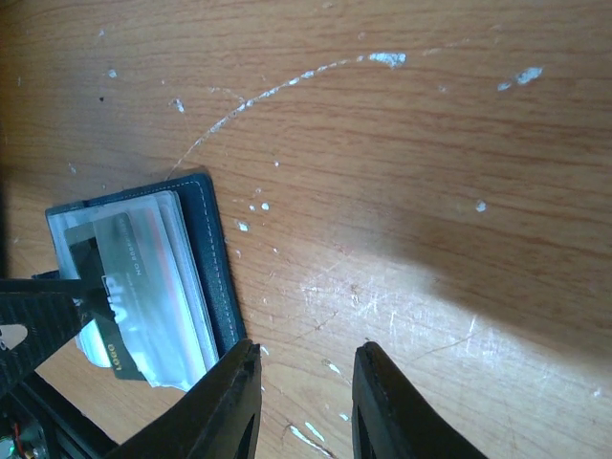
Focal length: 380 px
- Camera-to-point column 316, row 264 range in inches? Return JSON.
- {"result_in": 5.2}
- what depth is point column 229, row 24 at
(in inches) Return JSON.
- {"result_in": 5.1}
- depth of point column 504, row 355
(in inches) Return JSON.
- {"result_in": 4.1}
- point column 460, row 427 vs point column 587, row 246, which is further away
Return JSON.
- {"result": "point column 460, row 427"}
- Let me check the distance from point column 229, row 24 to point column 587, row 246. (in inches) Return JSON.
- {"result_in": 5.0}
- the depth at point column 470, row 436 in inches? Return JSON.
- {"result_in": 4.5}
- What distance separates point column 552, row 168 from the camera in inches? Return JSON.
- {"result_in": 3.4}
